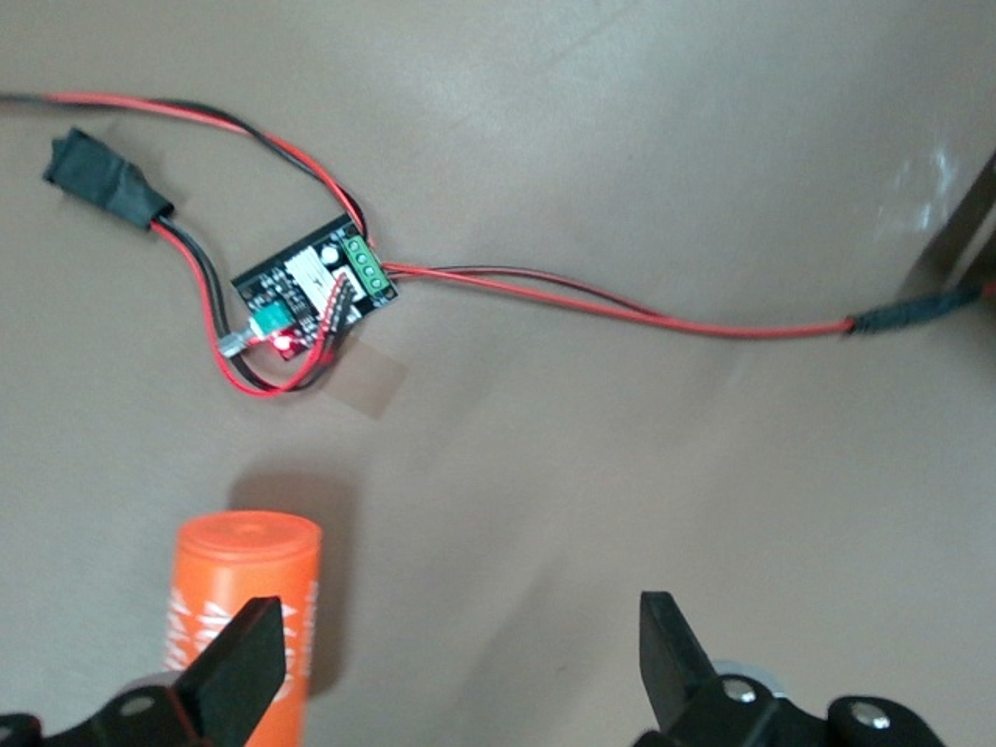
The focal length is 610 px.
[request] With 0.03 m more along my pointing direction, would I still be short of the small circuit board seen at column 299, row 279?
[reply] yes
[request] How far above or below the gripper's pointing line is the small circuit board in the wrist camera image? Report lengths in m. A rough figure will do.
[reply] 0.09 m up
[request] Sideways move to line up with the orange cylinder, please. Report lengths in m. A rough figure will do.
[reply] 0.07 m left
